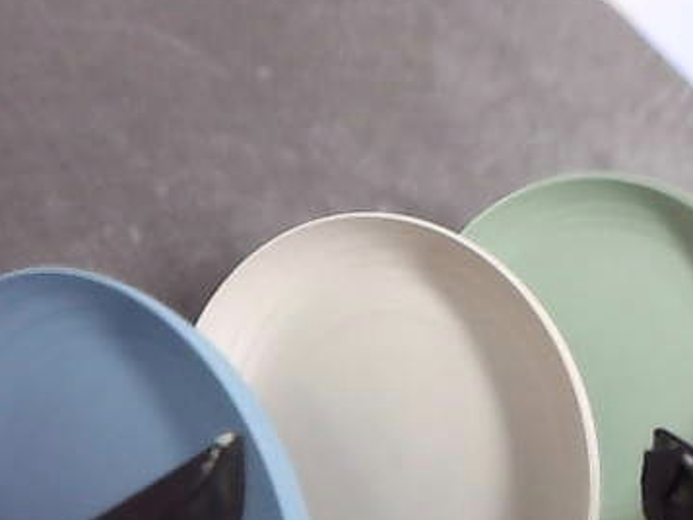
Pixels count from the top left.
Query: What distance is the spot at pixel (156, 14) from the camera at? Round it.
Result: About 68 cm
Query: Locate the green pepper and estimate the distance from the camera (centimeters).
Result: Not in this picture
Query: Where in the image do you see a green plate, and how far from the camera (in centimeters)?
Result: (649, 323), 49 cm
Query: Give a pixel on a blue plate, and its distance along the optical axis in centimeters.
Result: (24, 458), 32 cm
